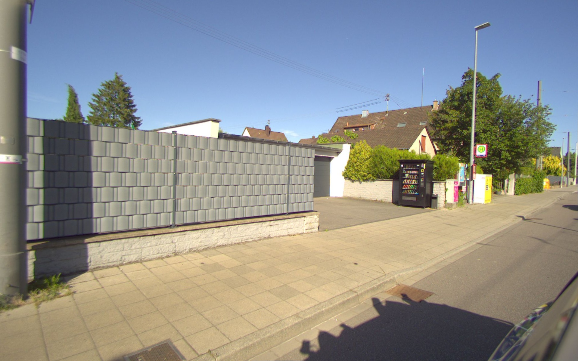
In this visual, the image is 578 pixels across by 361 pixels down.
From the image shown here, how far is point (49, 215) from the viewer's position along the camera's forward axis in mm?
3697

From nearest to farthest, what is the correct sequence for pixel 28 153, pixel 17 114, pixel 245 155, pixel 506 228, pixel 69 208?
pixel 17 114 < pixel 28 153 < pixel 69 208 < pixel 245 155 < pixel 506 228

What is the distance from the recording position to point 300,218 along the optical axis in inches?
264

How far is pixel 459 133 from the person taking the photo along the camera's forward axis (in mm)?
25043

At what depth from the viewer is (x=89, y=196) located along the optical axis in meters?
3.98

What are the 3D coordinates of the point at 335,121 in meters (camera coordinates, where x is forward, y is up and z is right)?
(49.08, 8.71, 8.21)

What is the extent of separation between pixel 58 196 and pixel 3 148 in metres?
0.99

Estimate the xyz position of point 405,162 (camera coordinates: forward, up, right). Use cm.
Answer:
(1287, 61, 519)

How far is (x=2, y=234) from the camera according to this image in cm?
292

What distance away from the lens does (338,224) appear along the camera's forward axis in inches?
314

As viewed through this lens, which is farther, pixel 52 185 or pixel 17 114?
pixel 52 185

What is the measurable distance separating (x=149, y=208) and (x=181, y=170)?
0.74 meters

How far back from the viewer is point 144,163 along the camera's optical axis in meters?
4.41

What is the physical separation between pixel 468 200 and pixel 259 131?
4491 cm

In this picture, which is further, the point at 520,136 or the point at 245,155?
the point at 520,136

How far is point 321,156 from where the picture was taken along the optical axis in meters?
15.7

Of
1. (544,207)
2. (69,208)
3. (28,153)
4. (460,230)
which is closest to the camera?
(28,153)

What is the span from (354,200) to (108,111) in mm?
53463

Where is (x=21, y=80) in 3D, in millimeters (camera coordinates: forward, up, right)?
(3027, 942, -2668)

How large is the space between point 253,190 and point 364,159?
10.9 m

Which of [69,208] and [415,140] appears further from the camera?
[415,140]

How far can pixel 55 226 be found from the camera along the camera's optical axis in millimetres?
3729

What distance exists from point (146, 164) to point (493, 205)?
15769mm
